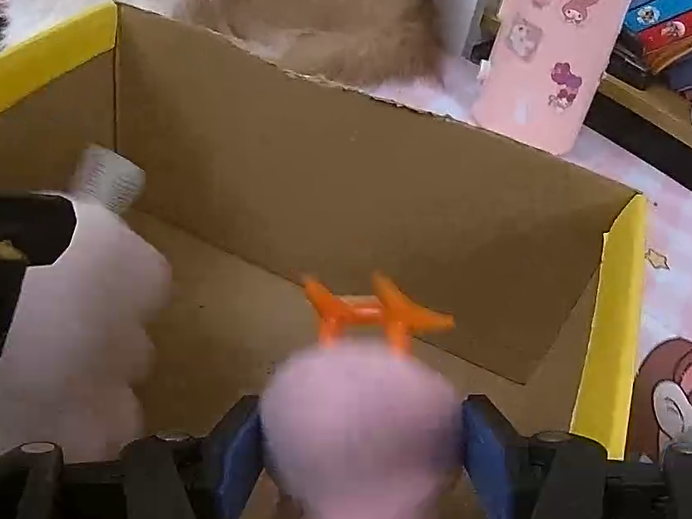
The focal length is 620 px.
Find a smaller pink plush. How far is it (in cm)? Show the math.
Pixel: (364, 443)
Edges: (267, 460), (461, 460)
Apparent span = 461 - 267 = 194 px
Real span: about 3.9 cm
Depth = focal length * real span / apparent span = 620 * 3.9 / 194 = 12.5 cm
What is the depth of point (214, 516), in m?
0.090
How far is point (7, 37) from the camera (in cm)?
41.9
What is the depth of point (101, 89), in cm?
26.0
